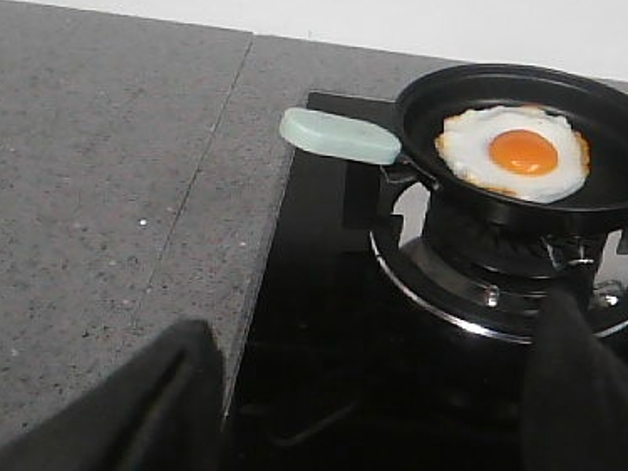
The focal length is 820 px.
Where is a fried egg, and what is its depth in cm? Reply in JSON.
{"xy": [521, 151], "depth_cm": 46.6}
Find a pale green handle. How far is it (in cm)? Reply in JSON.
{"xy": [317, 131], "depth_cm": 38.2}
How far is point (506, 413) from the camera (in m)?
0.408
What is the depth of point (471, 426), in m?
0.399
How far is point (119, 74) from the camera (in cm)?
64.5
